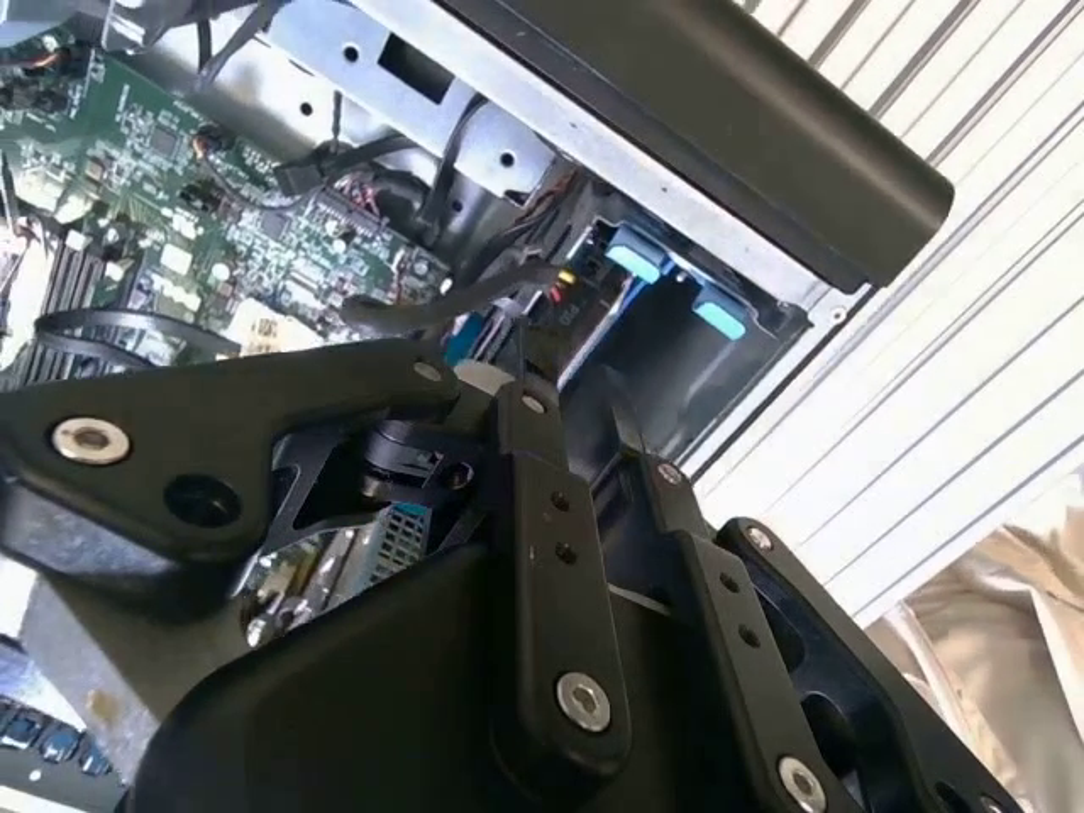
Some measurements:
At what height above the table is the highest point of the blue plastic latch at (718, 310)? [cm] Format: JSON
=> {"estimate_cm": 16.0}
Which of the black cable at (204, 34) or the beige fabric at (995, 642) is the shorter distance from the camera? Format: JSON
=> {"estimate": "black cable"}
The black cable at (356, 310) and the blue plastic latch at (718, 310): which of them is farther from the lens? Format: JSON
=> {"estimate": "blue plastic latch"}
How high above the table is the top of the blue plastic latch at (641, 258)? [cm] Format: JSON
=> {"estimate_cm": 15.8}
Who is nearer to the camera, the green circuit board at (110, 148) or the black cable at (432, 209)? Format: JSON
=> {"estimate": "black cable"}
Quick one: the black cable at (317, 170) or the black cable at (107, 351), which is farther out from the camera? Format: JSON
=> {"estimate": "black cable at (317, 170)"}
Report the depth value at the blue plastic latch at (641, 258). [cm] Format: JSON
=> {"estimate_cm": 18.7}
